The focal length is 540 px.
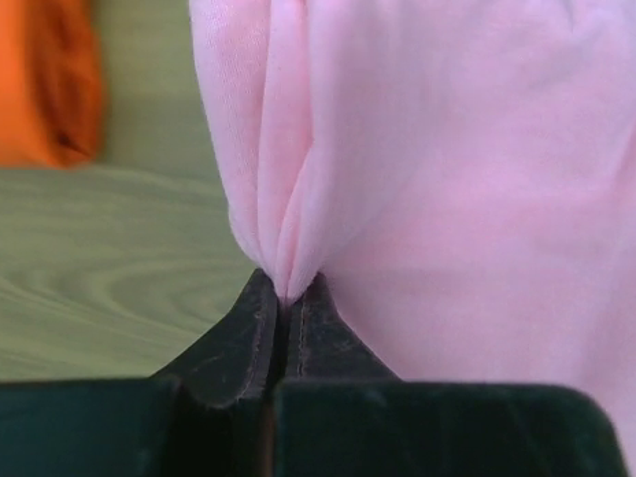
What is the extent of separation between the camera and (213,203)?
0.749 feet

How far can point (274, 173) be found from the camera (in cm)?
12.0

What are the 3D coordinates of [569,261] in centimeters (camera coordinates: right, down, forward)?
(8.4, 0.8, 18.0)

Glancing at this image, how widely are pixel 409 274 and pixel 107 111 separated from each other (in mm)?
156

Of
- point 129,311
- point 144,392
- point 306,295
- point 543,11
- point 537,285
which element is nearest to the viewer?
point 144,392

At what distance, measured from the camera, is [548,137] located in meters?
0.174

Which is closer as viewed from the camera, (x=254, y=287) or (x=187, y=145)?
(x=254, y=287)

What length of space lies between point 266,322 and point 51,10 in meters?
0.179

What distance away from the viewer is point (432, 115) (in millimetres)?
172

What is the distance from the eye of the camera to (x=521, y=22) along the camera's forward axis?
163 millimetres

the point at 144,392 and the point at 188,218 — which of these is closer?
the point at 144,392

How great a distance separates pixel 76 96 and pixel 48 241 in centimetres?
8.1

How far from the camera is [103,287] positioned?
25.5cm

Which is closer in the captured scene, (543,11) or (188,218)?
(543,11)

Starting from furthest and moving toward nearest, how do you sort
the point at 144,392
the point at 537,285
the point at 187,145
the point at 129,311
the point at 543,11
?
the point at 129,311, the point at 187,145, the point at 537,285, the point at 543,11, the point at 144,392

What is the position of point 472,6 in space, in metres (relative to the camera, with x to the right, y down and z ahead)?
(0.047, -0.071, 0.162)

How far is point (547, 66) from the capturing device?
16.7 centimetres

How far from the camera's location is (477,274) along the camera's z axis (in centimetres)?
18.2

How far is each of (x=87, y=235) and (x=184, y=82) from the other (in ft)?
0.291

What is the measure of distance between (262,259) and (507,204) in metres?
0.098

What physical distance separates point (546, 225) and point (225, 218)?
0.411 ft

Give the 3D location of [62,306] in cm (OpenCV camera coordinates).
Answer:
(-12.8, 3.4, 26.6)

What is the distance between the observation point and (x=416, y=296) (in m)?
0.182
